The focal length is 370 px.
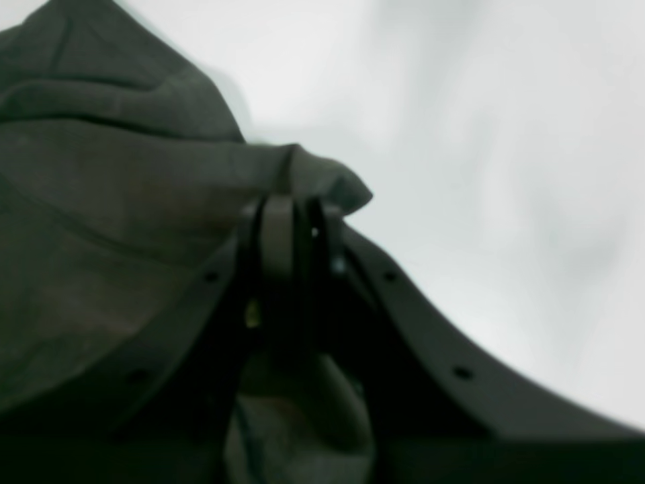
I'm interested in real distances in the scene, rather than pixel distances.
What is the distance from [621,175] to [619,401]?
0.094 meters

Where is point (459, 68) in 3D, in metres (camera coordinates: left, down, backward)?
(-0.059, -0.076, -0.164)

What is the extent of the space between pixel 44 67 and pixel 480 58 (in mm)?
188

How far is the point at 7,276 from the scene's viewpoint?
14.3cm

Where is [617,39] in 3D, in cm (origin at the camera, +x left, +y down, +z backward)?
(-12.7, -8.8, -16.5)

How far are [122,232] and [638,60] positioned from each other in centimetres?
23.0

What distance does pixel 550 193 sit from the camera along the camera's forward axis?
16.2 cm

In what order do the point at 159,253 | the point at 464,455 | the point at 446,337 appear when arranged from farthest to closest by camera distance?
the point at 159,253, the point at 446,337, the point at 464,455

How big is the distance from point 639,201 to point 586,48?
2.72 inches

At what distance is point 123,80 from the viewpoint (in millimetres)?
150

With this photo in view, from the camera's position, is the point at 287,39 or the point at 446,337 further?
the point at 287,39

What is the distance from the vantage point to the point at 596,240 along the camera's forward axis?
160 millimetres

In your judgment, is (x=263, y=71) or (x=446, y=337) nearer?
(x=446, y=337)

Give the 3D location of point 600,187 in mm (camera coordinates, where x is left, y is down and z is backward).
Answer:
(-117, -23, -162)

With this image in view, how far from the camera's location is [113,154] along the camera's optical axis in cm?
14.7

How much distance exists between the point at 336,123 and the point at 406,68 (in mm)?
39

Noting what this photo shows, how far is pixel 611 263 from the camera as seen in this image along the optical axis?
160mm

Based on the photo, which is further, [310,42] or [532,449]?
[310,42]

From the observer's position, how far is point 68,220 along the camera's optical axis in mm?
146

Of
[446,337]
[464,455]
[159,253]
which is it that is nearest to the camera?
[464,455]

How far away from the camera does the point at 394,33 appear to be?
164 mm

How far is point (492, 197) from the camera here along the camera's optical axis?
0.162 meters

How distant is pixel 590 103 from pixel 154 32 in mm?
192
